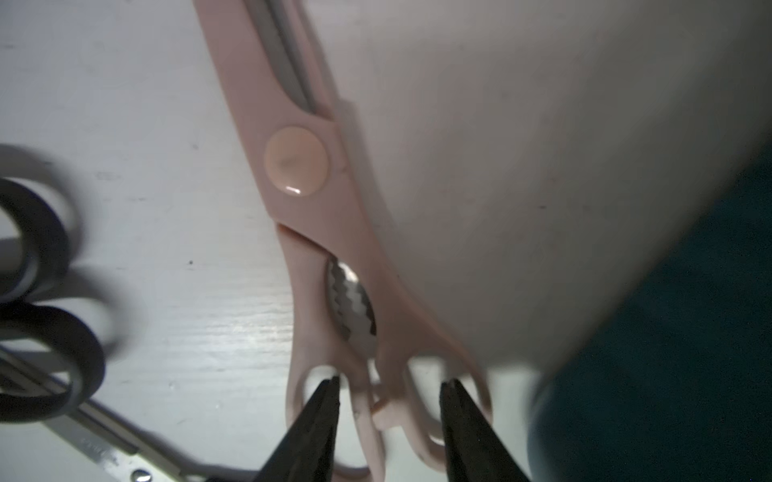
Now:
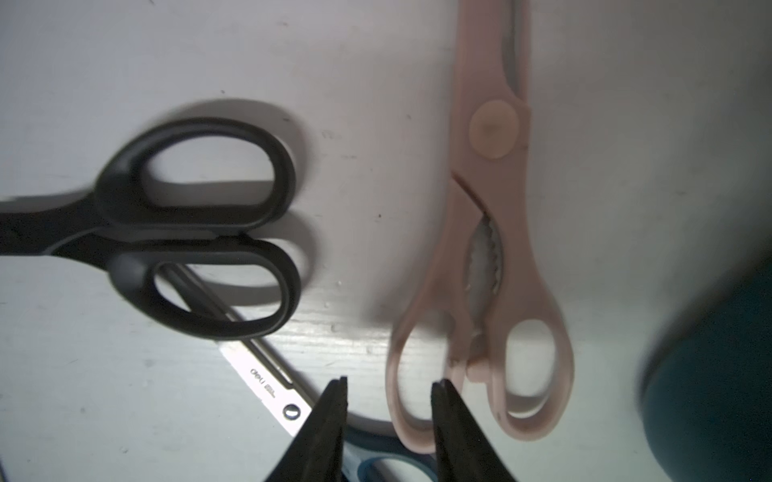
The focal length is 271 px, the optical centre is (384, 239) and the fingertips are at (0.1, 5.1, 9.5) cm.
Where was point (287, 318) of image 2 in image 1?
[97, 387]
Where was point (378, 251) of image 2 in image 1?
[202, 301]
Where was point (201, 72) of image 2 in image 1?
out of view
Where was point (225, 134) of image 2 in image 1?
out of view
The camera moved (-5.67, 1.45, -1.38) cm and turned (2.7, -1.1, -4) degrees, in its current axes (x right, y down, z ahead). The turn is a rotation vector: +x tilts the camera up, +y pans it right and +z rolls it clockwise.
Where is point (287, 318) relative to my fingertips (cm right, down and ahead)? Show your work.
Match in image 1: (97, 387)
Lens distortion: small
Without the rotation = (97, 387) rotated by (-2.7, 1.1, 4) degrees = (91, 380)
Shift in x = 91 - 287 = -196 px
Pixels from centre = 91 - 384 = -293 px
Depth = (focal length * move right - pixels from centre * move ahead) / shift = (271 * (-5.67) - (-293) * (-1.38)) / (-196) = (-1536.57 - 404.34) / (-196) = -1940.91 / (-196) = 9.9 cm
Right of the camera ≈ -3.6 cm
Down from the camera ≈ 2.7 cm
Offset = (right, down, depth) - fingertips = (-3.6, 2.7, 9.9) - (0.1, 5.1, 9.5) = (-3.7, -2.4, 0.4) cm
Between the fingers? no
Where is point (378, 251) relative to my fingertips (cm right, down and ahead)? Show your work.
Match in image 1: (202, 301)
Lens distortion: small
Without the rotation = (202, 301) rotated by (-2.7, 1.1, 4) degrees = (203, 301)
Shift in x = 203 - 378 = -175 px
Pixels from centre = 203 - 384 = -181 px
Depth = (focal length * move right - pixels from centre * move ahead) / shift = (271 * (-5.67) - (-181) * (-1.38)) / (-175) = (-1536.57 - 249.78) / (-175) = -1786.35 / (-175) = 10.2 cm
Right of the camera = (x - centre x) * depth / focal length = (378 - 384) * 10.2 / 271 = -0.2 cm
Down from the camera = (y - centre y) * depth / focal length = (251 - 239) * 10.2 / 271 = 0.5 cm
Offset = (right, down, depth) - fingertips = (-0.2, 0.5, 10.2) - (0.1, 5.1, 9.5) = (-0.3, -4.6, 0.7) cm
Between the fingers? no
